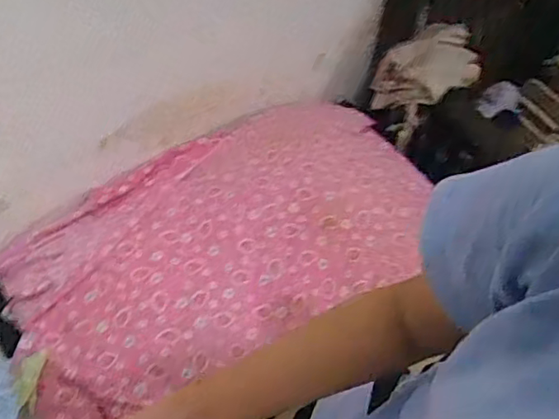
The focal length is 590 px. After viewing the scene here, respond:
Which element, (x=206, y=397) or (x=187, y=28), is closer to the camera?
(x=206, y=397)

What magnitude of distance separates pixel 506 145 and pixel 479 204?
38.39 inches

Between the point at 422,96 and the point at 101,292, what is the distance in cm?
68.9

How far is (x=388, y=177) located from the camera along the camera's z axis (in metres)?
1.060

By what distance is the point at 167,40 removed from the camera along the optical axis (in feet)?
3.331

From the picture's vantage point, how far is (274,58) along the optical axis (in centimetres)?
120.3

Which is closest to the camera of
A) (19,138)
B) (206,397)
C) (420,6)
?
(206,397)

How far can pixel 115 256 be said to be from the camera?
93.1 centimetres

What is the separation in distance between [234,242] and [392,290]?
48.9 cm

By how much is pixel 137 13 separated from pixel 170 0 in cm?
5.6

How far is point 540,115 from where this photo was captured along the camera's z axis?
1.273 meters

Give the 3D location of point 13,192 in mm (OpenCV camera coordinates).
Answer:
(-458, -29, 1022)

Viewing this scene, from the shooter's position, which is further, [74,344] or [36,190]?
[36,190]

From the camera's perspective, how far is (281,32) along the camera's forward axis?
3.644ft

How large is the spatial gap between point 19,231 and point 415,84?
0.777 m

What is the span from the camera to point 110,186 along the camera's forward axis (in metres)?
1.100

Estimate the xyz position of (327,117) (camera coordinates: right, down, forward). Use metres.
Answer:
(0.088, -0.169, 1.086)

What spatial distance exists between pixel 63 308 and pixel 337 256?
43.5cm

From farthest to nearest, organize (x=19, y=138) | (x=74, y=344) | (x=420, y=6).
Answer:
(x=420, y=6)
(x=19, y=138)
(x=74, y=344)

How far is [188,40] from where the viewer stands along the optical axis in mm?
1043

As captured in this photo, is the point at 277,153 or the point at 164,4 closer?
the point at 164,4

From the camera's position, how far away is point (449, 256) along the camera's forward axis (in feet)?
1.269

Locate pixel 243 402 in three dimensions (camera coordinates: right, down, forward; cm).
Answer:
(-2.9, 15.8, 48.5)
